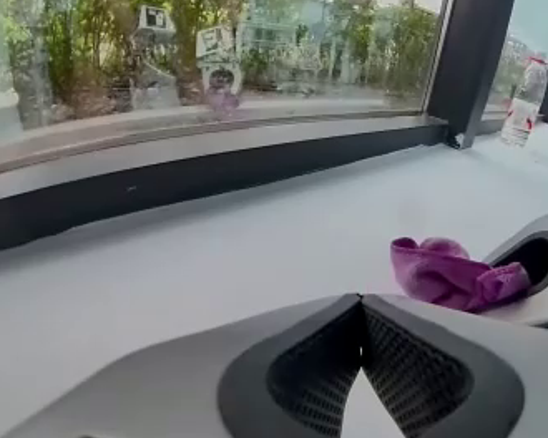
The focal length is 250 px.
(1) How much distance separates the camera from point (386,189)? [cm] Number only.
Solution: 31.9
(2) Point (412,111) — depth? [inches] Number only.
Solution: 19.0
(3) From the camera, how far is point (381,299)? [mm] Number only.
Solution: 98
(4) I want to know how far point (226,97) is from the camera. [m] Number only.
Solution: 0.334
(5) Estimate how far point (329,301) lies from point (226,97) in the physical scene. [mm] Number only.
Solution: 319
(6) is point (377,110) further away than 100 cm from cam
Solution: No
